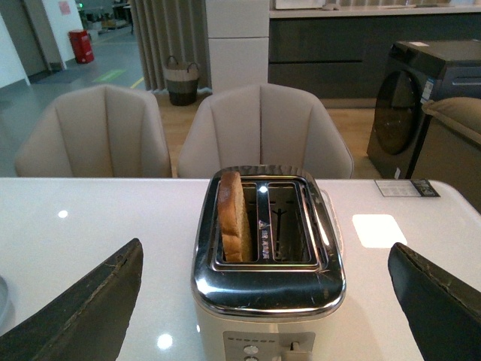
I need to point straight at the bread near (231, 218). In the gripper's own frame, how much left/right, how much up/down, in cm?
1.7 centimeters left, 10.9 centimeters down.
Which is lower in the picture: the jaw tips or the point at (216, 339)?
The point at (216, 339).
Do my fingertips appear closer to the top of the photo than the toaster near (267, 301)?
Yes.
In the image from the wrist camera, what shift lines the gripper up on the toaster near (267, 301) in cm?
1.5 centimeters right, 14.6 centimeters down.
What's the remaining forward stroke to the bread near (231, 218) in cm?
16.5 centimeters.
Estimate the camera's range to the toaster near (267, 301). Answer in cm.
25.6 centimeters.
